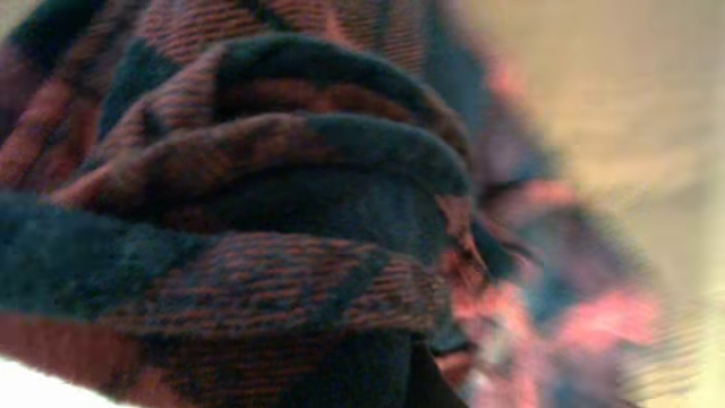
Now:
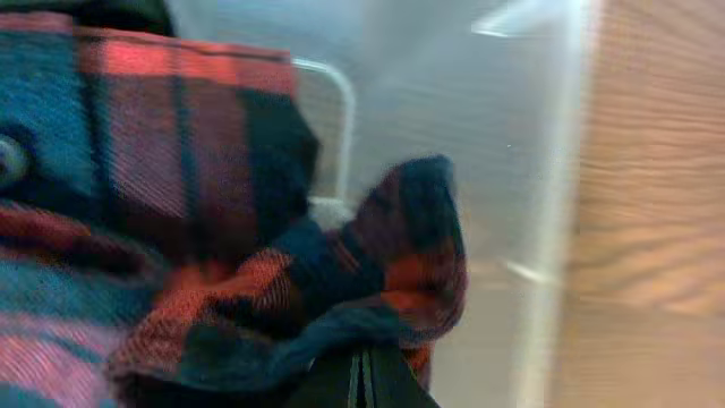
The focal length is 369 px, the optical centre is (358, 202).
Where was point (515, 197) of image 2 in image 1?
out of view
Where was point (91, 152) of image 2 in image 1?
out of view
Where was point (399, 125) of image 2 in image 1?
out of view
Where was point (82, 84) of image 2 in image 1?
out of view
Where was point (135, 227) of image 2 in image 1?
out of view
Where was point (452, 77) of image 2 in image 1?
out of view
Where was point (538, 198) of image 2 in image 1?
out of view
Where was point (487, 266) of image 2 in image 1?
out of view
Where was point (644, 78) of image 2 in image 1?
out of view
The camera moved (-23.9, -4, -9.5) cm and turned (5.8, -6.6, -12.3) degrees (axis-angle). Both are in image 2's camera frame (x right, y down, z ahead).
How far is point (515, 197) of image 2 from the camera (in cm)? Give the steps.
Match in image 1: out of view, so can't triangulate
Depth by eye: about 23.3 cm
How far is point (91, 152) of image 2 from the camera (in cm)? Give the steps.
Match in image 1: out of view, so can't triangulate
Depth by eye: about 15.3 cm
